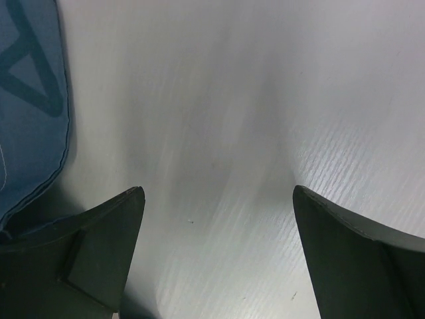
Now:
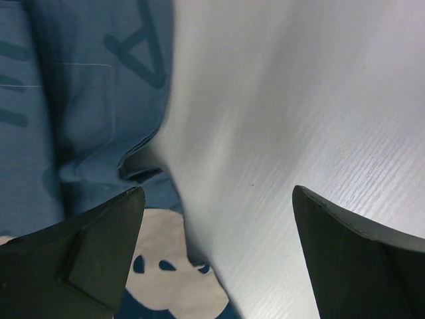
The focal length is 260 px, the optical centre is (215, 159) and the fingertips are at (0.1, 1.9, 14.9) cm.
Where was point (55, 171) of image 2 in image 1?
out of view
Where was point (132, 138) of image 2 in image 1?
[25, 185]
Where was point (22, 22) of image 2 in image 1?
out of view
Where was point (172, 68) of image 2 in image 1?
[70, 88]
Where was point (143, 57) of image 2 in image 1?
[28, 77]
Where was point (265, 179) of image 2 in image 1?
[206, 212]
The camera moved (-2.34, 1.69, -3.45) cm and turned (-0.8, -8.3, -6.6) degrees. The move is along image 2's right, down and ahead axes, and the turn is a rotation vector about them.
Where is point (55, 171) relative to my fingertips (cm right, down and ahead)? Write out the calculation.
Same point in image 1: out of view, so can't triangulate
Estimated depth ≈ 20.8 cm
Right of the camera ≈ -13.0 cm
Down from the camera ≈ 1.0 cm
Offset = (right, down, depth) - fingertips = (-13.0, 1.0, 20.8) - (0.1, 1.9, 14.9) = (-13.1, -0.9, 5.9) cm
If I closed now, would that point be between the fingertips? no
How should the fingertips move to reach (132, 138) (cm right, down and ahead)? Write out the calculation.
Same point in image 1: (25, 185)
Lens distortion: small
Without the rotation = (25, 185) rotated by (0.8, 8.3, 6.6) degrees = (76, 161)
Shift in x = 76 - 132 = -56 px
Pixels from centre = 76 - 215 = -139 px
Depth = (focal length · move right - pixels from centre · move ahead) / shift = (260 · (-2.34) - (-139) · (-3.45)) / (-56) = (-608.4 - 479.55) / (-56) = -1087.95 / (-56) = 19.4 cm
Right of the camera = (x - centre x) · depth / focal length = (132 - 215) · 19.4 / 260 = -6.2 cm
Down from the camera = (y - centre y) · depth / focal length = (138 - 159) · 19.4 / 260 = -1.6 cm
Offset = (right, down, depth) - fingertips = (-6.2, -1.6, 19.4) - (0.1, 1.9, 14.9) = (-6.3, -3.5, 4.5) cm
If I closed now, would that point be between the fingertips? no
